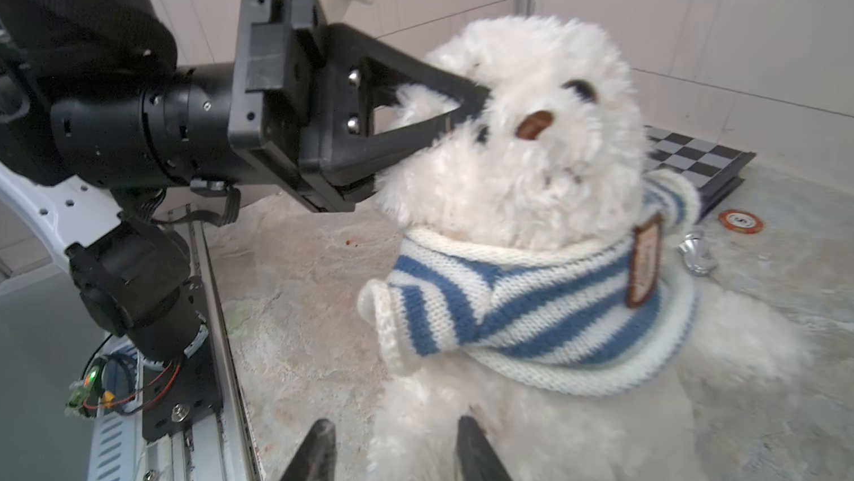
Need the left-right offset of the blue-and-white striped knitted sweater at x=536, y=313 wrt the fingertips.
55 mm to the right.

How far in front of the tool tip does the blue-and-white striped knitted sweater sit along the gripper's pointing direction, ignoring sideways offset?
46 mm.

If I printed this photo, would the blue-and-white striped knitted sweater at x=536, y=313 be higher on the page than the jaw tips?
Yes.

